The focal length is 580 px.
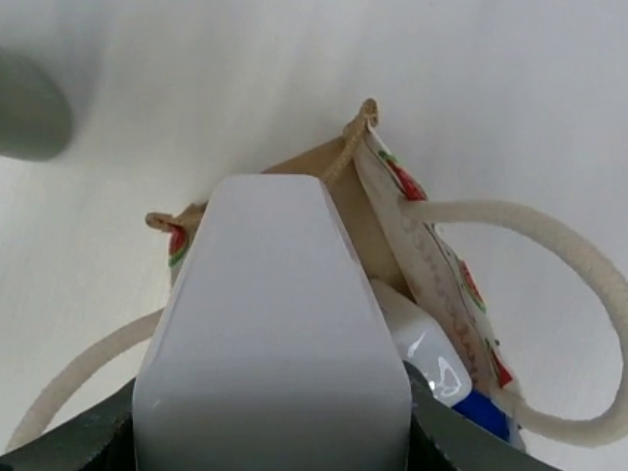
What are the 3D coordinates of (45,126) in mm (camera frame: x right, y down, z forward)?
(-174, -71, 372)

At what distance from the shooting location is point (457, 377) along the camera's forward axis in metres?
0.27

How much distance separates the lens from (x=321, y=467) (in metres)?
0.09

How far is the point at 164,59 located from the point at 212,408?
367 mm

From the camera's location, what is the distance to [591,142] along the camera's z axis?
16.98 inches

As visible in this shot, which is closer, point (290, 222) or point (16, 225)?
point (290, 222)

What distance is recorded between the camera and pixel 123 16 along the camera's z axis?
40.8 cm

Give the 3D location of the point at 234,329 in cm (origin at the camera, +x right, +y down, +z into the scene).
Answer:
(-1.4, 1.7, 10.0)

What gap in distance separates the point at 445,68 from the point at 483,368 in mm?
220

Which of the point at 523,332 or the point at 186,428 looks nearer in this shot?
the point at 186,428

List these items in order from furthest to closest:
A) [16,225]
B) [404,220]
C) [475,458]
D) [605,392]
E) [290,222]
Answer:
[605,392], [16,225], [404,220], [290,222], [475,458]

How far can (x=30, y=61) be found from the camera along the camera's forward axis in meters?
0.41

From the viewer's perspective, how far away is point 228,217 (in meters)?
0.16

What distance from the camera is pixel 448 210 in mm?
239

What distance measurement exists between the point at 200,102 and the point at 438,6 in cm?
18.0

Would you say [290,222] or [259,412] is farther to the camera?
[290,222]

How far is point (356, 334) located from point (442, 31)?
368 mm

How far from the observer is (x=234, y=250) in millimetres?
138

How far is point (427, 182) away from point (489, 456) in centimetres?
35.7

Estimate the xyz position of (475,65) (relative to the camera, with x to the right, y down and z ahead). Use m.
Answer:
(0.114, -0.120, 0.424)

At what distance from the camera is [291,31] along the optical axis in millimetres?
415

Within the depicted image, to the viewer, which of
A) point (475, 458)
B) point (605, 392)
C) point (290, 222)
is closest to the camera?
point (475, 458)

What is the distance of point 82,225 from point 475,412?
293 millimetres
